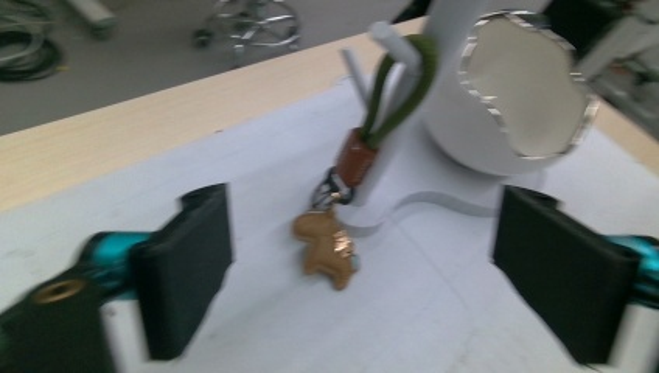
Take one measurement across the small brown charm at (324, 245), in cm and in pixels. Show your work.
Actual span: about 5.5 cm
Edge pixels: (315, 211), (337, 289)
Span in the image = sqrt((337 - 315)^2 + (289 - 211)^2) = 81 px
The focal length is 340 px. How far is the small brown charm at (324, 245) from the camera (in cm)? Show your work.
Depth = focal length * actual span / span in the image = 340 * 5.5 / 81 = 23.1 cm
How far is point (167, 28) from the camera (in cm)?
127.5
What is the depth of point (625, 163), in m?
0.387
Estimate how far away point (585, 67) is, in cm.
160.9
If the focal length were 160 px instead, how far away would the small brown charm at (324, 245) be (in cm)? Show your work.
Depth = focal length * actual span / span in the image = 160 * 5.5 / 81 = 10.9 cm
